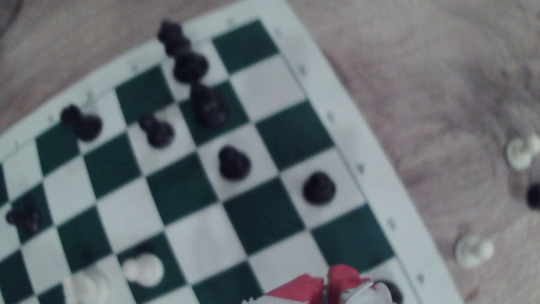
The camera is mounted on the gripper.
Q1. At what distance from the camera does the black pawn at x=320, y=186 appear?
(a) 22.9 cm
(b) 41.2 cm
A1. (a)

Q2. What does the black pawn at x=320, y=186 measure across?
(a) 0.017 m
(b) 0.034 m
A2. (a)

